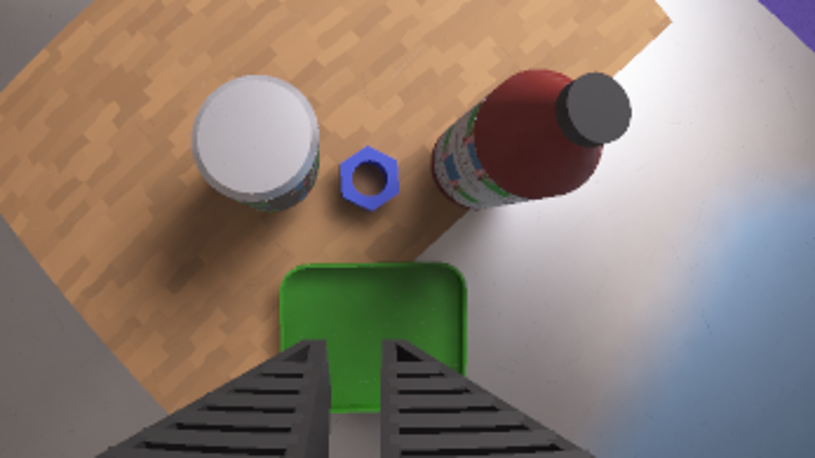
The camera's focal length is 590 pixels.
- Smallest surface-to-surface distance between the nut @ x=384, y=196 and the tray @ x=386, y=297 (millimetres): 35 mm
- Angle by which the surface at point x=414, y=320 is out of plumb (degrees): 90°
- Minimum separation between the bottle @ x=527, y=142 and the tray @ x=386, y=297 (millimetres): 42 mm
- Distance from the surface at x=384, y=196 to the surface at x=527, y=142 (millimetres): 152 mm
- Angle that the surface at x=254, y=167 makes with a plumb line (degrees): 90°
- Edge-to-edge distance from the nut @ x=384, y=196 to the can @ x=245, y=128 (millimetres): 14 mm
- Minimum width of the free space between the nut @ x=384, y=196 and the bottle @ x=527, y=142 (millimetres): 27 mm
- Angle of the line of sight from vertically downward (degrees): 9°
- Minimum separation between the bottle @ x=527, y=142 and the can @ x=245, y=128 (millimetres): 79 mm
